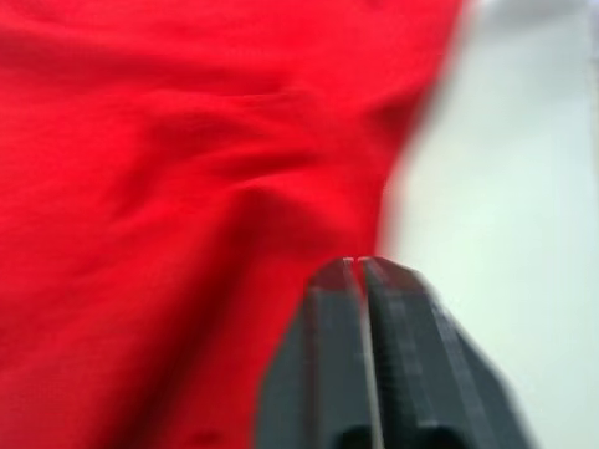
Looking at this photo, is point (302, 92) or point (124, 15) farther from where the picture was taken?
A: point (124, 15) B: point (302, 92)
Answer:
A
Looking at this photo, is point (245, 136) or point (102, 238) farther from where the picture was taken?
A: point (245, 136) B: point (102, 238)
Answer:
A
Looking at this photo, is point (286, 102) or point (352, 328) farther from where the picture was taken?
A: point (286, 102) B: point (352, 328)
Answer:
A
How far from the camera would you say point (199, 152) is?
A: 15.4 centimetres B: 7.5 centimetres C: 31.6 centimetres D: 64.9 centimetres
Answer:
A
Not the pixel distance, the real one: how far is point (352, 328) from point (245, 136)?
A: 15.4 centimetres B: 9.8 centimetres
Answer:
B
From point (199, 152), how far is point (286, 102)?
A: 3.2 centimetres B: 2.2 centimetres
Answer:
A
